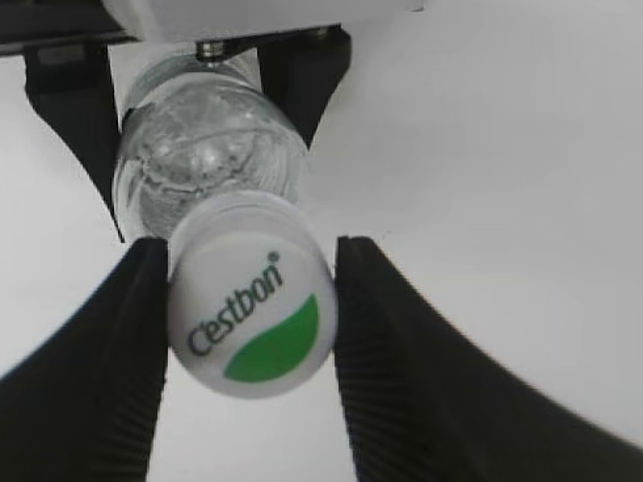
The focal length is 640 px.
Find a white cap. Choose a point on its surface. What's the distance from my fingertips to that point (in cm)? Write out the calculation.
Where the fingertips would meet: pixel (254, 288), depth ≈ 12.1 cm
White cap: pixel (252, 315), depth ≈ 10.8 cm
Ahead = object depth − fingertip depth = 10.8 − 12.1 = -1.3 cm
Right of the fingertips ≈ 0.0 cm
Down from the fingertips ≈ 0.2 cm
Straight-line distance = √(ahead² + right² + down²) = √((-1.3)² + 0.0² + 0.2²) = 1.3 cm
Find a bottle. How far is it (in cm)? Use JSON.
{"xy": [211, 160], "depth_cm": 16.5}
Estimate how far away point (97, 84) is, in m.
0.191
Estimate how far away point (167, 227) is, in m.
0.169
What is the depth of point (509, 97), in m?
0.309
